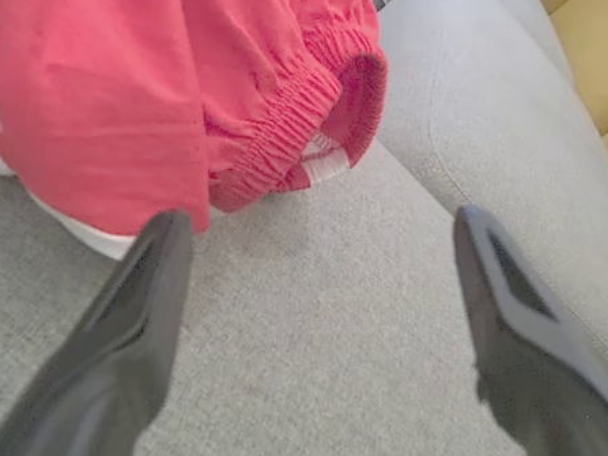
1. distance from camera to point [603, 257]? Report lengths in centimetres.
77 centimetres
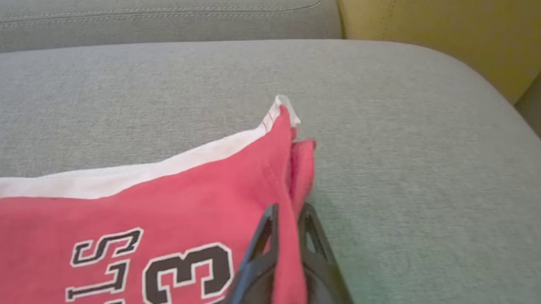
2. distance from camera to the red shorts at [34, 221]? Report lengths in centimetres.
14 centimetres
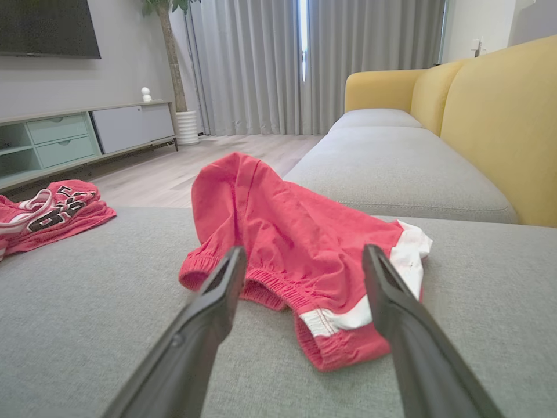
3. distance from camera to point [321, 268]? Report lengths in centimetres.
23 centimetres
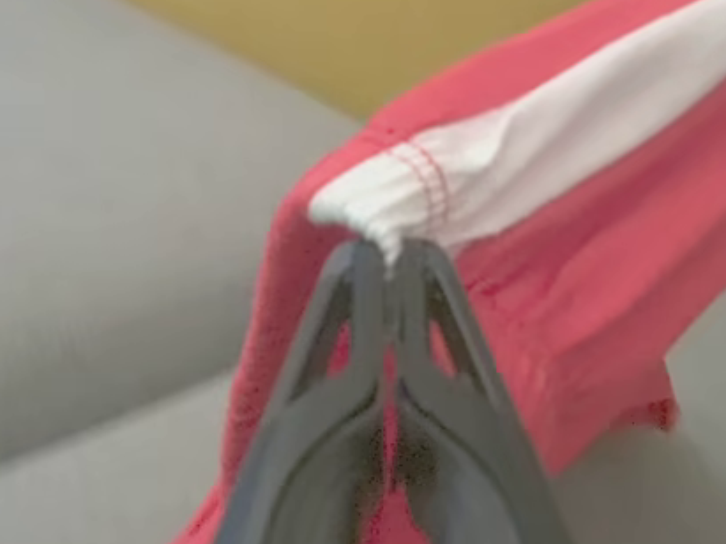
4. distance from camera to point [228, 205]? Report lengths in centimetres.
64 centimetres
